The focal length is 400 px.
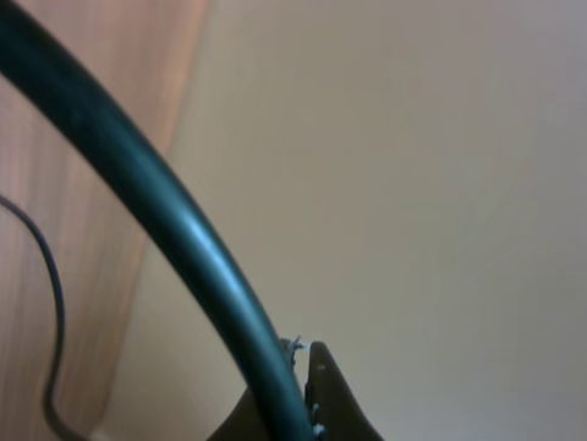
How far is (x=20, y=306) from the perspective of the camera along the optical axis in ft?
1.949

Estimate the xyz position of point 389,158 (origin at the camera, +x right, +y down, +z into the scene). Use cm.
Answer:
(12.6, -8.1, 51.8)

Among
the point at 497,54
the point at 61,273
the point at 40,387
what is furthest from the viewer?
the point at 40,387

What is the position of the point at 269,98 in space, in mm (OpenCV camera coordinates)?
(-34, -177, 577)

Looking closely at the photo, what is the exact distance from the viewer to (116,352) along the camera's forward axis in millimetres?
892

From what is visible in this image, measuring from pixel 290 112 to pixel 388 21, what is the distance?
173mm

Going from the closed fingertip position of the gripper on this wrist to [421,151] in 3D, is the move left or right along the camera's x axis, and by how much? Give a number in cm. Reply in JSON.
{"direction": "right", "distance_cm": 16.0}

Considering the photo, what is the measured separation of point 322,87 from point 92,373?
2.487 ft

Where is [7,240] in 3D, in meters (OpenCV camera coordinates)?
(-0.371, 0.026, 0.519)

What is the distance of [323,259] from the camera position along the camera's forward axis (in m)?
0.602

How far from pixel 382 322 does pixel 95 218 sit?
0.472 meters

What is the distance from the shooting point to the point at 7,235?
1.694 feet

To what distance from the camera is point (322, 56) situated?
0.526 m

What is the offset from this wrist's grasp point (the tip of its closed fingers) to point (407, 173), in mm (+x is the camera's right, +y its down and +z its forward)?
(147, -95, 416)

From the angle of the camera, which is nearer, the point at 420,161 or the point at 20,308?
the point at 420,161

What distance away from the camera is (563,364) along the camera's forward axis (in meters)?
0.487

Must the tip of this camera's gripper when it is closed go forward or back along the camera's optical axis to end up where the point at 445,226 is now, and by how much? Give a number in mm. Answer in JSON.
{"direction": "forward", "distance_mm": 412}

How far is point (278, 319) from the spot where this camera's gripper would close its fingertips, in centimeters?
59.1

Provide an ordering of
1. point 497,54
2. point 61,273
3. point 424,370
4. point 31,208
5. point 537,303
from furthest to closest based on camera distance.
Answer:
point 61,273 > point 424,370 > point 31,208 > point 537,303 > point 497,54

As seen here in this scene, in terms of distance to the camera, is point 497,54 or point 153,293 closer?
point 497,54

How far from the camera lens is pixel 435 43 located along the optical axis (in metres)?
0.459

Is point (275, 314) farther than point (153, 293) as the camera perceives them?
No

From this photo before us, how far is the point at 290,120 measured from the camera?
1.870 ft

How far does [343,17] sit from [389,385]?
0.528 meters

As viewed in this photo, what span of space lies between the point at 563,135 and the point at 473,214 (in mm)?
129

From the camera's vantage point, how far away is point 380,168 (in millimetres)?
526

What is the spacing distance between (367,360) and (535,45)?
47.2cm
